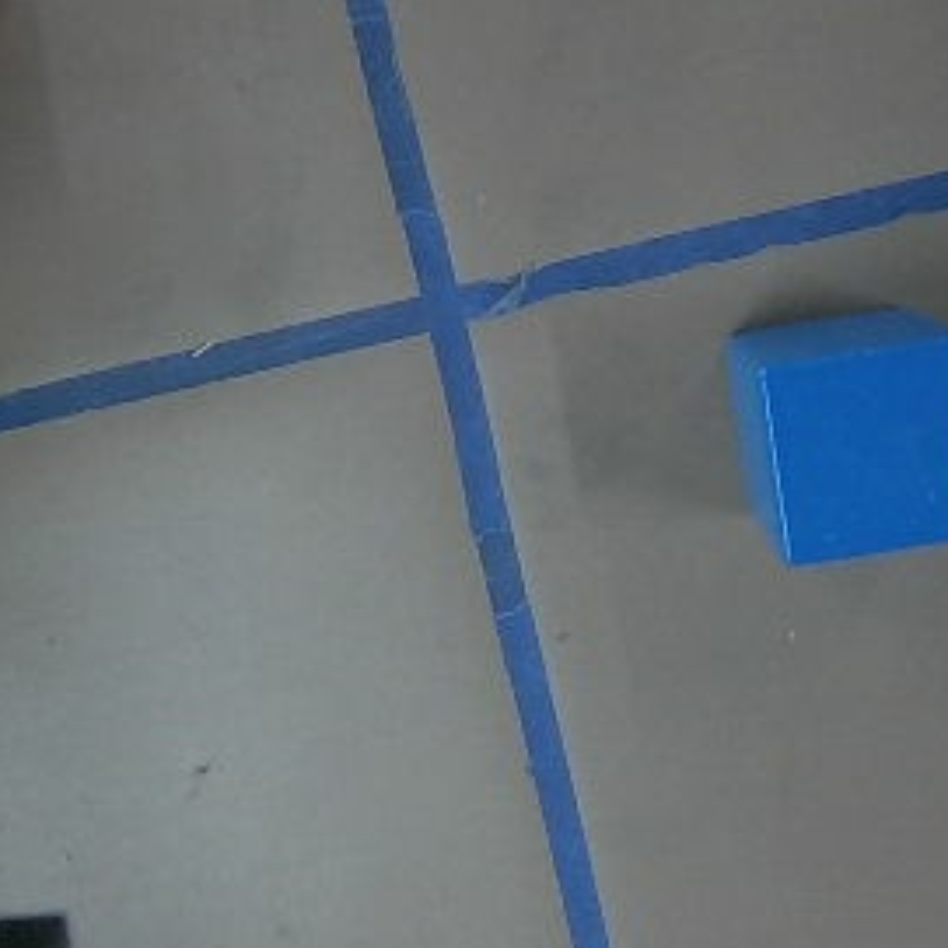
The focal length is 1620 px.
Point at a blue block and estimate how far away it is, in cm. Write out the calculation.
Location: (855, 407)
Edges: (842, 320), (877, 552)
Size in the image = √((877 - 842)² + (552 - 320)²) = 235 px
Actual size ≈ 5.8 cm
Depth = focal length · actual size / size in the image = 1620 · 5.8 / 235 = 40.0 cm
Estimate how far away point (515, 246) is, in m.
0.423
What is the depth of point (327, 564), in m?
0.438
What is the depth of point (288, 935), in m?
0.456
